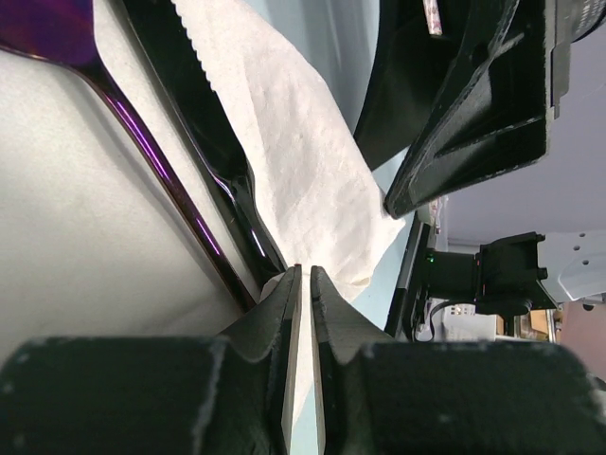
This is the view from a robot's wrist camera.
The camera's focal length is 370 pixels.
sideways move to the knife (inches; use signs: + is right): -1
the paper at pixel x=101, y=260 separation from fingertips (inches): 3
